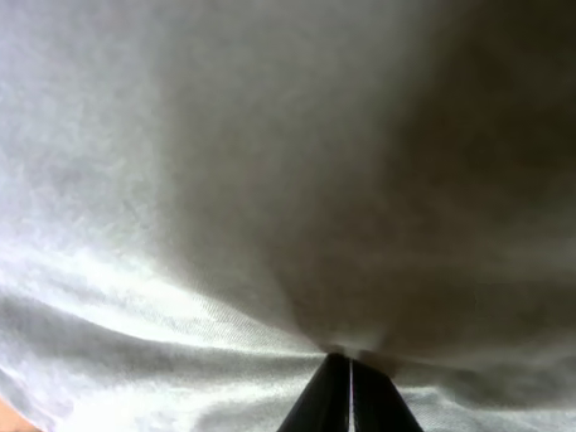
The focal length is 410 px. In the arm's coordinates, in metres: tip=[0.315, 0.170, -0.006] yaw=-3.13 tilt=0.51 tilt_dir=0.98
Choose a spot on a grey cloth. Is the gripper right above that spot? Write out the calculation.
Grey cloth: pixel (422, 184)
Where the gripper would land: (361, 339)
Offset right in the picture ≈ 0.006 m
Offset up in the picture ≈ 0.042 m
Picture right, in the arm's axes = (cos(yaw), sin(yaw)) = (cos(-3.13), sin(-3.13)) = (-1.000, -0.012)
Picture up, in the arm's axes = (-sin(yaw), cos(yaw)) = (0.012, -1.000)
Move = offset right · picture right + offset up · picture up = 0.006 · (-1.000, -0.012) + 0.042 · (0.012, -1.000) = (-0.005, -0.042) m
Goal = tip + move = (0.315, 0.170) + (-0.005, -0.042) = (0.310, 0.128) m
Distance to move = √((-0.005)² + (-0.042)²) = 0.042 m
Lined up (within 0.02 m)? 0.042 ≥ 0.02, so no
